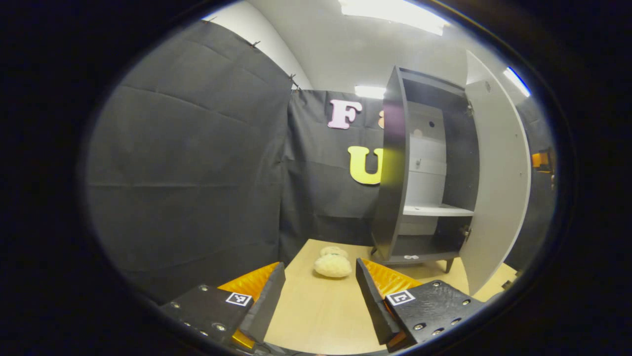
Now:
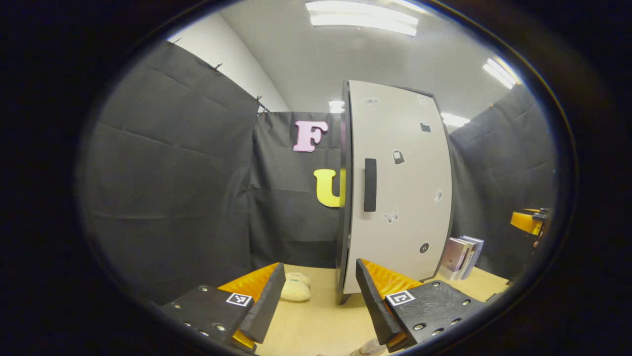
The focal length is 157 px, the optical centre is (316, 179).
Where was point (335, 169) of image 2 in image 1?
[368, 147]
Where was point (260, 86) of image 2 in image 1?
[290, 67]
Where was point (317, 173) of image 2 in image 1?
[351, 149]
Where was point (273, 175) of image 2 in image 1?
[308, 149]
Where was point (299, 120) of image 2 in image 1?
[334, 99]
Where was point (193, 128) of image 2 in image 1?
[233, 95]
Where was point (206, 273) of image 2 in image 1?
[230, 250]
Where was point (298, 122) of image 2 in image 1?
[333, 101]
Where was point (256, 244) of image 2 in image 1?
[286, 219]
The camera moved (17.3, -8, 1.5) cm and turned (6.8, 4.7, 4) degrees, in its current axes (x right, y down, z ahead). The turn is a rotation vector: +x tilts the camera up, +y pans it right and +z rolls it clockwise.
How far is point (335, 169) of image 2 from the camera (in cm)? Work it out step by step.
In image 1: (368, 147)
Lens distortion: too large to triangulate
Depth ≈ 133.7 cm
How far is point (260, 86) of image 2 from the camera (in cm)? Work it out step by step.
In image 1: (290, 67)
Lens distortion: too large to triangulate
Depth ≈ 222.8 cm
